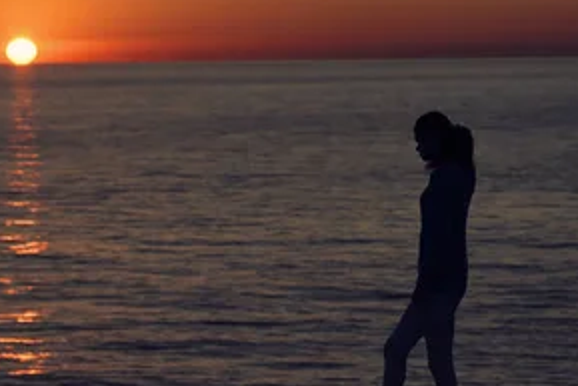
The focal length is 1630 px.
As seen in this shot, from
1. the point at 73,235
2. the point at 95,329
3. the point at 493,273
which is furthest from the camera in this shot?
the point at 73,235

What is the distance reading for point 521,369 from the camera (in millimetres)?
33562

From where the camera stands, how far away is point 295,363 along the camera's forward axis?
34.2m

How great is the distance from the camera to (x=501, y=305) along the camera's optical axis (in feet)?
139

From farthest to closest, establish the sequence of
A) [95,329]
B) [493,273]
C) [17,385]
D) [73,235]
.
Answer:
[73,235] → [493,273] → [95,329] → [17,385]

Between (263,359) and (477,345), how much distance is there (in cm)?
506

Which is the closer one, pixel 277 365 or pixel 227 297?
pixel 277 365

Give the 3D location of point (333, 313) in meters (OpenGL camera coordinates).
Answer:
(1.11, -3.02, -40.97)

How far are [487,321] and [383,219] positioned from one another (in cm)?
2841

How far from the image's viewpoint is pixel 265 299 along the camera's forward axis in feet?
143

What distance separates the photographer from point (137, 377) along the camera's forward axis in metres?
33.3

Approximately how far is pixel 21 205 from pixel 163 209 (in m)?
8.70

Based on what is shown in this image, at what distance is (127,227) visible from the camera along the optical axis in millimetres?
65726

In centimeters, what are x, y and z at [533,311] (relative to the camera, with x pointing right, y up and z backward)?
(618, -299, -4127)

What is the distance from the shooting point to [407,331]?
40.4 ft

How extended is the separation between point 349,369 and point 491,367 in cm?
304

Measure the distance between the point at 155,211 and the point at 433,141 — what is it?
2401 inches

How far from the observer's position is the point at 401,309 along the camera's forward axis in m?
41.8

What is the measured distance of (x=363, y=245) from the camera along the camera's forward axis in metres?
57.6

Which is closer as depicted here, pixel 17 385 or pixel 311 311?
pixel 17 385

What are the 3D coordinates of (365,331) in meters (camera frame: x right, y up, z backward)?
(1.79, -3.26, -38.42)

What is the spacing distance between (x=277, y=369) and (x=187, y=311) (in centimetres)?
854
